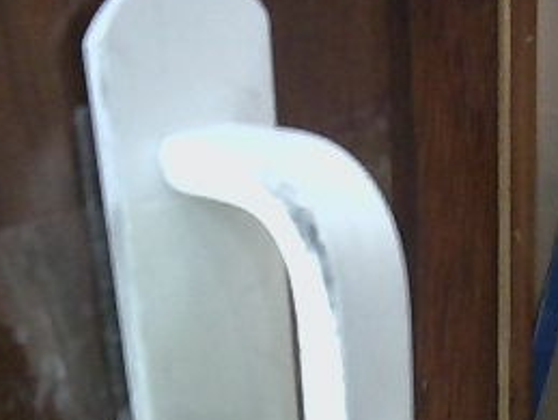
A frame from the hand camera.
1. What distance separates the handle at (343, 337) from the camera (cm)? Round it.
11 cm
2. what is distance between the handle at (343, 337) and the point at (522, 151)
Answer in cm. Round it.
18 cm
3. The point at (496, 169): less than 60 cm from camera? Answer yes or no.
yes
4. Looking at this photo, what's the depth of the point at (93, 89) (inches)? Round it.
5 in
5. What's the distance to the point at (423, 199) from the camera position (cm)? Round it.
26 cm
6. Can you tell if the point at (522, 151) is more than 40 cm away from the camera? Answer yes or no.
no
